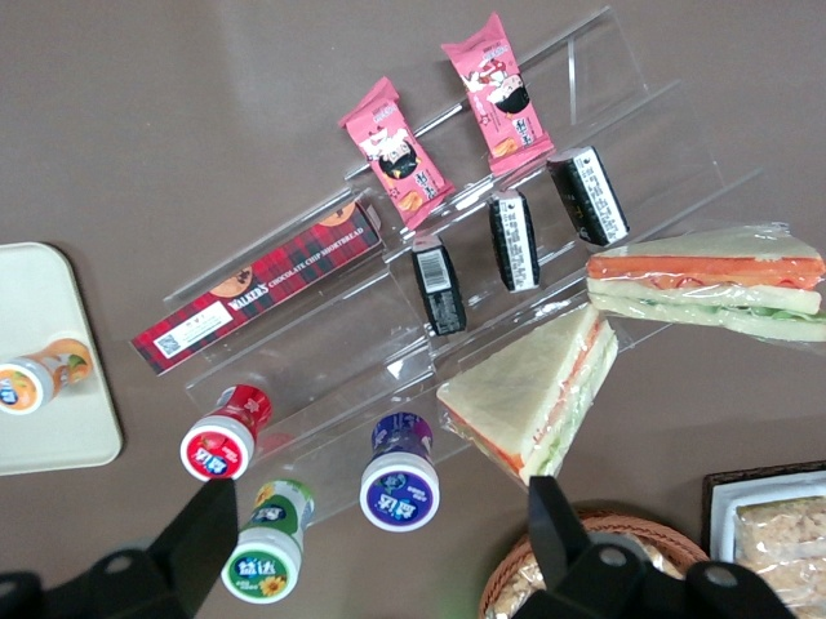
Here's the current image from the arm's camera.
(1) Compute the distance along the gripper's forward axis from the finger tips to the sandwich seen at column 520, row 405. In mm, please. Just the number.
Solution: 169
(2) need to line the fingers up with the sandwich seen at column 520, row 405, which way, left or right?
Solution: right
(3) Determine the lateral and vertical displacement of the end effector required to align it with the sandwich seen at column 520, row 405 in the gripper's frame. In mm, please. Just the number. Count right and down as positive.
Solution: (76, 31)
